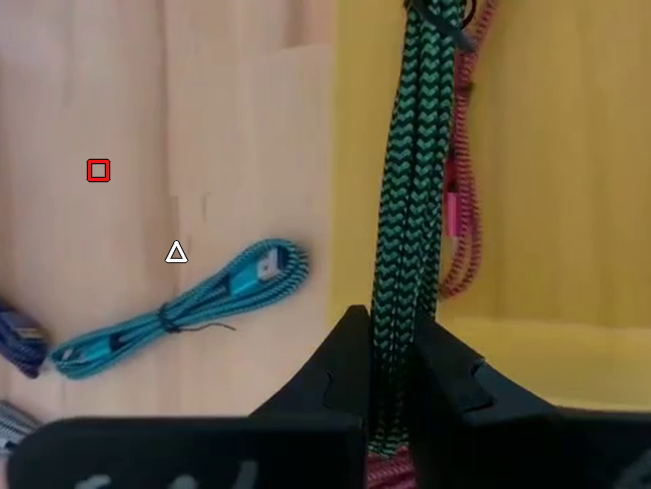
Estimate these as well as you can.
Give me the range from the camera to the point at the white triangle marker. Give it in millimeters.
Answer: 232 millimetres
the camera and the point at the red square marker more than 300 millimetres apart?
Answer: nope
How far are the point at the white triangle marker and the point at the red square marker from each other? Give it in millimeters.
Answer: 70 millimetres
